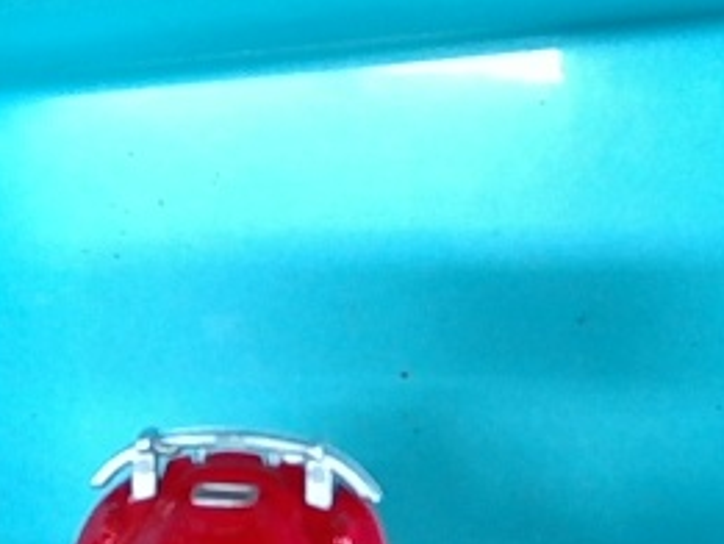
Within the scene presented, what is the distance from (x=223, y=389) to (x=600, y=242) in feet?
0.298

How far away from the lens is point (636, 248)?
23.9cm

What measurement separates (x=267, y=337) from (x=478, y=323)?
48 mm

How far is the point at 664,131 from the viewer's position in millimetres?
236

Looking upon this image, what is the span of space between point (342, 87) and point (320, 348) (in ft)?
0.191

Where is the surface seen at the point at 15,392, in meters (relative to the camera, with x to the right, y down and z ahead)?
(-0.081, 0.028, 0.247)

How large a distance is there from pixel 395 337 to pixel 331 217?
0.100 ft

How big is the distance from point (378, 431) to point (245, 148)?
0.071 m

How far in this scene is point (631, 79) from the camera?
235 millimetres

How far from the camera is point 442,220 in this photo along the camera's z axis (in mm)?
240

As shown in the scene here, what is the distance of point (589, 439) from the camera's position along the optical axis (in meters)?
0.243

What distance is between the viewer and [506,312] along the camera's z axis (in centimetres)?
24.2

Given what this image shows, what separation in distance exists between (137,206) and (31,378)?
0.157 feet

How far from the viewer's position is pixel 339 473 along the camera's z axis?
0.481ft

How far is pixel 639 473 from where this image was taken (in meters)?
0.243

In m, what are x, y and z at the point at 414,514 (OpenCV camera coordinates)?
(0.012, 0.056, 0.246)

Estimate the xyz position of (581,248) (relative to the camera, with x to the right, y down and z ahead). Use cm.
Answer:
(4.8, -0.5, 24.0)

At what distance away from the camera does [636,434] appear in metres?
0.243
